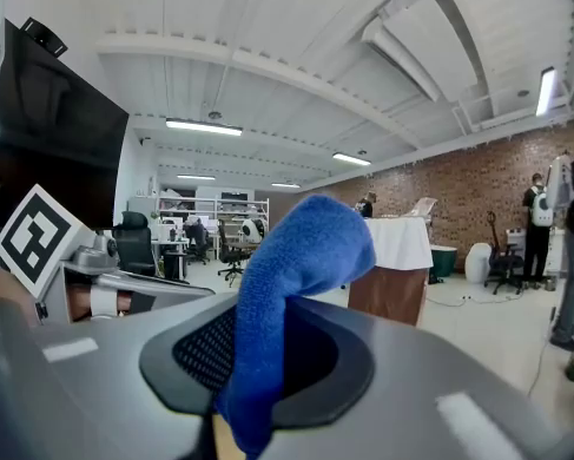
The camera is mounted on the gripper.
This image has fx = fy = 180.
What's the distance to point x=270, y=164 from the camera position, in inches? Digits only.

176.7

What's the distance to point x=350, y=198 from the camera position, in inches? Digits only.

198.3

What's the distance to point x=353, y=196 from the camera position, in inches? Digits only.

195.4

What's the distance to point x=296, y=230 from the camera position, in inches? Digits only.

3.9

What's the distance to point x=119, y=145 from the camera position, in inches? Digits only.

26.0

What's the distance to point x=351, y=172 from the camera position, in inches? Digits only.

190.3

